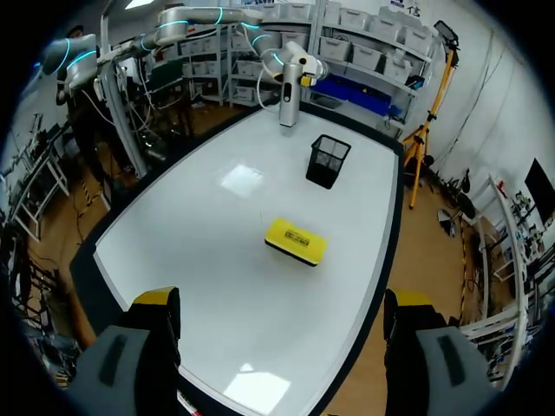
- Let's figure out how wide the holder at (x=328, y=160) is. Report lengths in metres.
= 0.074
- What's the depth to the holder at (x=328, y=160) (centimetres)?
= 37.9
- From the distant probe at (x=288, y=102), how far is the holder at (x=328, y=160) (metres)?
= 0.200
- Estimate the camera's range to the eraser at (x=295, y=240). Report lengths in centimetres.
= 32.1
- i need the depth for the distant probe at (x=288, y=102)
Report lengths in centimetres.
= 42.1
